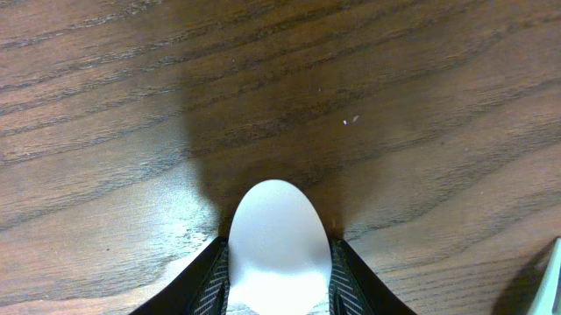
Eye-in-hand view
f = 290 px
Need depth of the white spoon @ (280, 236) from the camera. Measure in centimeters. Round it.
around 9 cm
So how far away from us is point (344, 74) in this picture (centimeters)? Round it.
around 7 cm
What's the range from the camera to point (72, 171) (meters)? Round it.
around 0.09 m
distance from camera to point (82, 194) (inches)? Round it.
around 3 in
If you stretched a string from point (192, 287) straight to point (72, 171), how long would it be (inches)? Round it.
around 2 in
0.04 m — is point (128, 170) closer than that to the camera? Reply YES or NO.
NO
